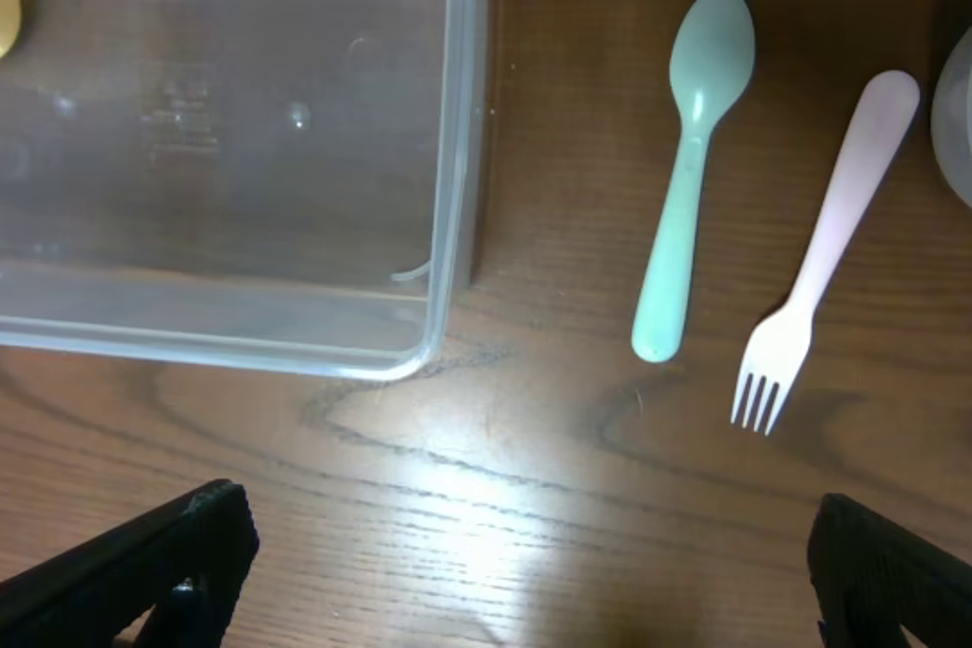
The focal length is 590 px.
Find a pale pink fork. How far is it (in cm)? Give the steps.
Position in the image: (773, 357)
Edges: (742, 426), (904, 72)
Size in pixels = sqrt((904 - 742)^2 + (426 - 72)^2) = 389 px
Physical size ≈ 16.2 cm
Distance = focal length * physical size / size in pixels = 590 * 16.2 / 389 = 24.6 cm
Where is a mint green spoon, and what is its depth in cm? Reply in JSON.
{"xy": [713, 54], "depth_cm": 23.8}
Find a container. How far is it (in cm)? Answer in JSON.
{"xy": [216, 146], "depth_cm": 27.6}
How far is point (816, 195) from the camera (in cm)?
25.0
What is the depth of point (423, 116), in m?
0.263
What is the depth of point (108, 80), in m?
0.276
